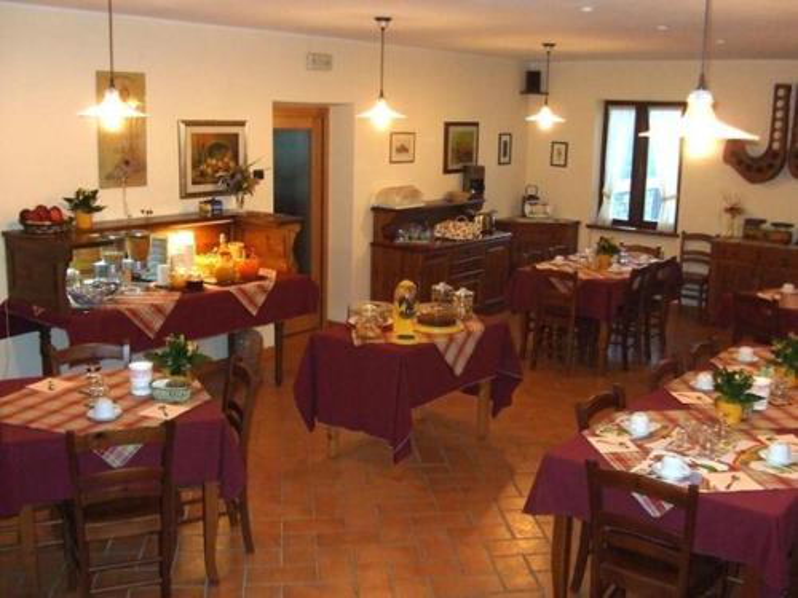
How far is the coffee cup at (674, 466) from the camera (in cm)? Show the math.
Edge pixels: (657, 470), (691, 470)
Physical span ≈ 13.9 cm
Span in the image = 691 − 657 = 34 px
Focal length ≈ 950 px
Depth = focal length × physical span ÷ span in the image = 950 × 13.9 ÷ 34 = 388.4 cm
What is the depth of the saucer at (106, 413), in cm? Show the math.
Edge pixels: (87, 411), (122, 411)
Physical span ≈ 16.0 cm
Span in the image = 122 − 87 = 35 px
Depth = focal length × physical span ÷ span in the image = 950 × 16.0 ÷ 35 = 434.3 cm
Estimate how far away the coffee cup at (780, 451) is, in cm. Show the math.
Edge pixels: (764, 454), (792, 454)
Physical span ≈ 12.0 cm
Span in the image = 792 − 764 = 28 px
Depth = focal length × physical span ÷ span in the image = 950 × 12.0 ÷ 28 = 407.1 cm
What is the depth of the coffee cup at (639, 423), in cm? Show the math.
Edge pixels: (639, 411), (639, 438)
Physical span ≈ 12.1 cm
Span in the image = 438 − 411 = 27 px
Depth = focal length × physical span ÷ span in the image = 950 × 12.1 ÷ 27 = 425.7 cm
